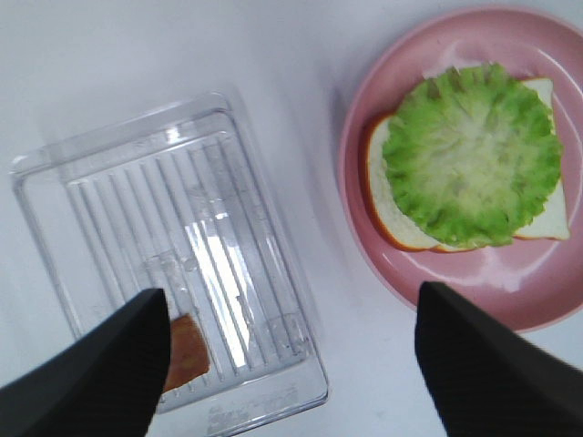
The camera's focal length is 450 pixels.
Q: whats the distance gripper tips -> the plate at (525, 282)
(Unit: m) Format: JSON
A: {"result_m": 0.262}
